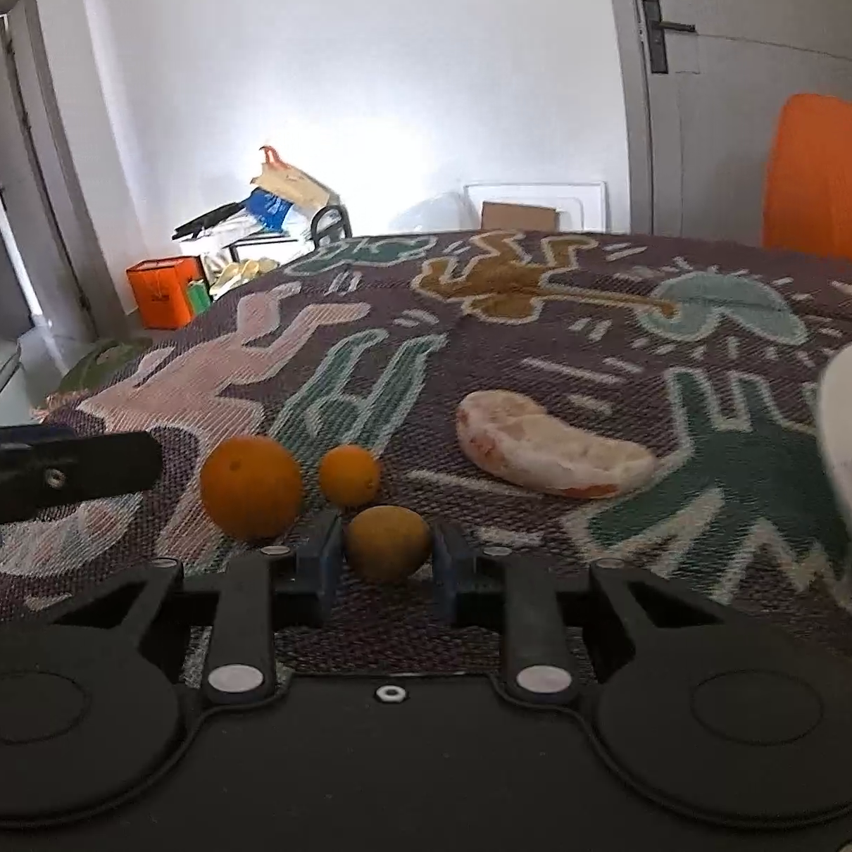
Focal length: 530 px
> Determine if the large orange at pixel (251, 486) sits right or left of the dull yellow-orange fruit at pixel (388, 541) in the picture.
Left
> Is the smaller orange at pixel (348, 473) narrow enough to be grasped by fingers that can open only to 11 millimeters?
No
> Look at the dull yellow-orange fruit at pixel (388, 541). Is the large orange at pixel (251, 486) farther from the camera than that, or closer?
Farther
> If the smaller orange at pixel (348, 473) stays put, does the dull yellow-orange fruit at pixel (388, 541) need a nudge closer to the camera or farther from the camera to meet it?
Farther
